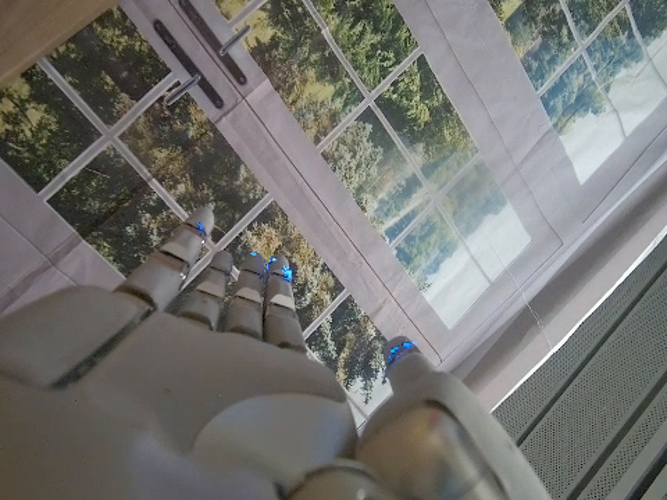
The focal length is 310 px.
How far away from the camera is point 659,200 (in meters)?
0.740

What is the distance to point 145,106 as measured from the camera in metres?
0.392

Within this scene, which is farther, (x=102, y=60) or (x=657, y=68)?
(x=657, y=68)

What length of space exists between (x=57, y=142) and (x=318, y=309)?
0.421m

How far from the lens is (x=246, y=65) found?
0.436 metres

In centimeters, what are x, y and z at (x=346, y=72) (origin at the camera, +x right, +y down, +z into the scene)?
(1.6, -25.1, 49.3)

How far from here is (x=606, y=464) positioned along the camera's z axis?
1.053 metres

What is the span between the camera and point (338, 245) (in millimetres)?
516

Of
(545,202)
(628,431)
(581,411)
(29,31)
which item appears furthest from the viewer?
(581,411)

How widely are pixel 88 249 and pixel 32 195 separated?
87mm

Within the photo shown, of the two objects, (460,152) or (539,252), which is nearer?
(460,152)

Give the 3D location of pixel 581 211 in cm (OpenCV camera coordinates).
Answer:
(48.3, -6.8, 69.0)

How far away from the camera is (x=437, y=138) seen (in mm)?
560

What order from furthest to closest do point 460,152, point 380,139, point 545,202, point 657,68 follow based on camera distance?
point 657,68 > point 545,202 > point 460,152 > point 380,139

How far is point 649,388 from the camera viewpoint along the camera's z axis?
1157mm

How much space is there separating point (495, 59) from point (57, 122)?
67.8 centimetres

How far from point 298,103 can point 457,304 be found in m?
0.433

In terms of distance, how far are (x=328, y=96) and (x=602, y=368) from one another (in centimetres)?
139.2

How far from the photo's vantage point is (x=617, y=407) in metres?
1.152

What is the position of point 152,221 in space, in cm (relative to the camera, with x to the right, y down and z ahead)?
(-25.5, -3.7, 40.7)

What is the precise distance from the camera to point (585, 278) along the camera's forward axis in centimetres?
67.9

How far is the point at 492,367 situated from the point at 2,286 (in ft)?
2.612

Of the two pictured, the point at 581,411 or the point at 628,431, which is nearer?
the point at 628,431
